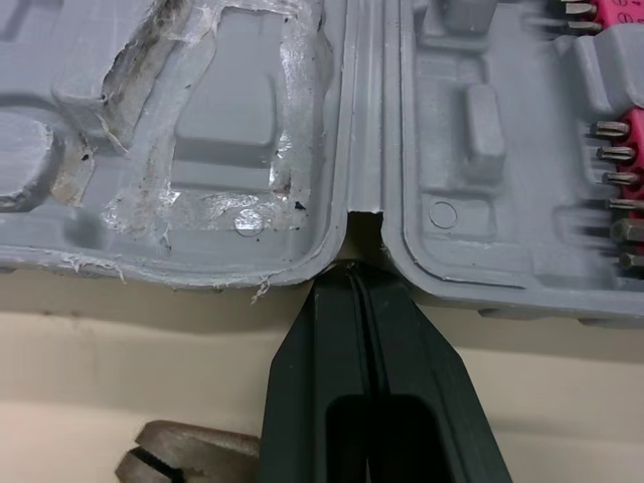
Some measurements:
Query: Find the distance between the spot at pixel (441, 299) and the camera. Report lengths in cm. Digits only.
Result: 8.3
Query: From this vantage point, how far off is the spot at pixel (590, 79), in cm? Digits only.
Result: 11.1
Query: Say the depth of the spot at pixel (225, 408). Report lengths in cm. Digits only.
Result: 8.9
